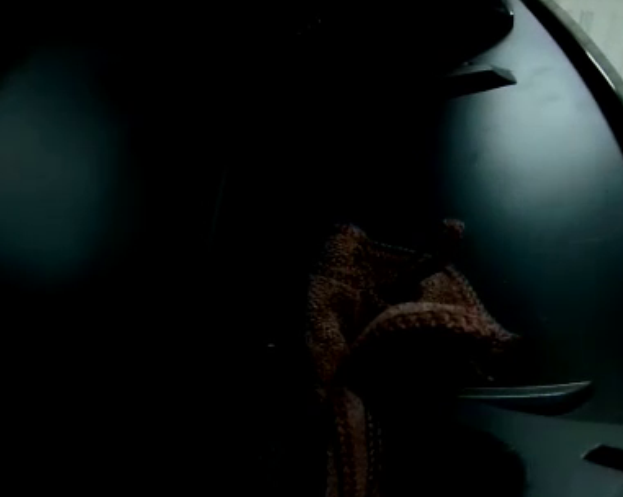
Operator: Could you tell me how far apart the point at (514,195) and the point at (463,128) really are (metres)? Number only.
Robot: 0.059
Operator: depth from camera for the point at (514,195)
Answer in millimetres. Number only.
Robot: 111
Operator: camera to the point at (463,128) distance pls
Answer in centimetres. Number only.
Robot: 13.6
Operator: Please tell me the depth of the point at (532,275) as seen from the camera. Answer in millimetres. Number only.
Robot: 98
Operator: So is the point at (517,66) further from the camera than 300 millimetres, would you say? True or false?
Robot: False
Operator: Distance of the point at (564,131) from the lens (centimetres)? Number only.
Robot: 9.2
